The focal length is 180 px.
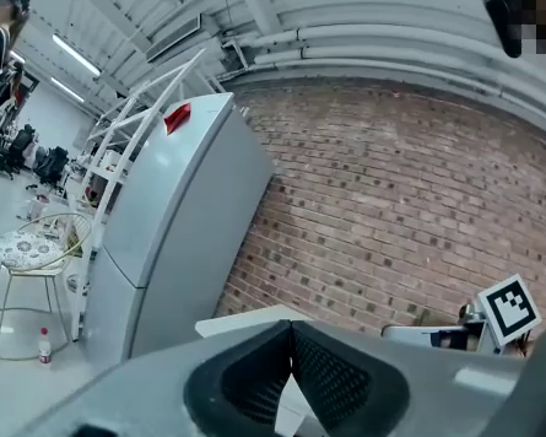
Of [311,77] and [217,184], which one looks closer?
[217,184]

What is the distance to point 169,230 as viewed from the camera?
2.159 ft

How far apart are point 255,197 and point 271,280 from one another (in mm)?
491

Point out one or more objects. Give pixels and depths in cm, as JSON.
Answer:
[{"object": "grey fridge", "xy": [173, 228], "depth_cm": 67.3}, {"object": "brick wall", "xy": [412, 203], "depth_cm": 83.0}]

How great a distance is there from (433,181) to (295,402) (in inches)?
46.22

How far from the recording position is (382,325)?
710 millimetres

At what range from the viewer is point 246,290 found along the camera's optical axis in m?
1.053

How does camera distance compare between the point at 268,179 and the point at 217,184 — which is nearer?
the point at 217,184

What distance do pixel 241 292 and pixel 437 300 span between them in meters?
1.065

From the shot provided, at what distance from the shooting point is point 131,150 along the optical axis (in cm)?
86.8

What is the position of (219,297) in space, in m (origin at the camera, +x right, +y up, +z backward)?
(-0.329, -0.470, -1.036)

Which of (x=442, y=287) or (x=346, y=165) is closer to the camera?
(x=442, y=287)

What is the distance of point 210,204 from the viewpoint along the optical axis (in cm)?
80.2

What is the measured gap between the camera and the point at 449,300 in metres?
0.611

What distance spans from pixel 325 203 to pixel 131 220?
963mm

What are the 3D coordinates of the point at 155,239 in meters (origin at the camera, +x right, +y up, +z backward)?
(-0.421, -0.072, -0.606)

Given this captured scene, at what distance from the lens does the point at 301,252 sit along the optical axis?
997 millimetres

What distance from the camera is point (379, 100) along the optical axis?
3.655 feet
